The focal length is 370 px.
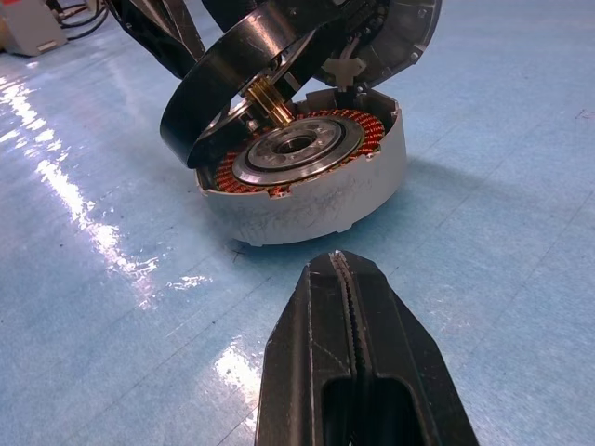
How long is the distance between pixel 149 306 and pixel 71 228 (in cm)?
9.4

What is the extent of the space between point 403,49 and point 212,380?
0.155 meters

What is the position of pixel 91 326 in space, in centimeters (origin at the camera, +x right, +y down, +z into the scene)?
(-8.4, 4.4, 15.3)

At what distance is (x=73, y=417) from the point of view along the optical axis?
0.409ft

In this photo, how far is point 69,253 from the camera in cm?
19.4

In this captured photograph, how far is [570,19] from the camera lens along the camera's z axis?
305mm

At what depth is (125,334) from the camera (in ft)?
0.482

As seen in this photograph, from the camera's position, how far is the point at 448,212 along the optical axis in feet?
0.554

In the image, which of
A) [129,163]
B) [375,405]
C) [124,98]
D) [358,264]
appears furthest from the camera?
[124,98]

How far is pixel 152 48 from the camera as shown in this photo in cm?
15.8

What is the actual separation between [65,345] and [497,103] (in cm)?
26.9

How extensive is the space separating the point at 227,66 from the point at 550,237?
14.2 cm

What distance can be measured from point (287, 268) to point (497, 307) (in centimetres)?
8.1

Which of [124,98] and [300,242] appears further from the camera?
[124,98]

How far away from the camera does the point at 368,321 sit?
69mm

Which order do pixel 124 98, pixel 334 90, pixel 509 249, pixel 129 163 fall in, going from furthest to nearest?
pixel 124 98
pixel 129 163
pixel 334 90
pixel 509 249

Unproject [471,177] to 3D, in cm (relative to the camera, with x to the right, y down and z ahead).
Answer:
(9.0, -2.2, 18.4)

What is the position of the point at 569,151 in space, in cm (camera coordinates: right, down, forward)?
(14.1, -3.6, 18.6)

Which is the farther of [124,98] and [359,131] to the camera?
[124,98]

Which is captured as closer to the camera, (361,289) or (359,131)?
(361,289)

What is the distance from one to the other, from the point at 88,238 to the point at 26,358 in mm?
71

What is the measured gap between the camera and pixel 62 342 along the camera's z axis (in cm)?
14.9

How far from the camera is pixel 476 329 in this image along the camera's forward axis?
0.125 meters
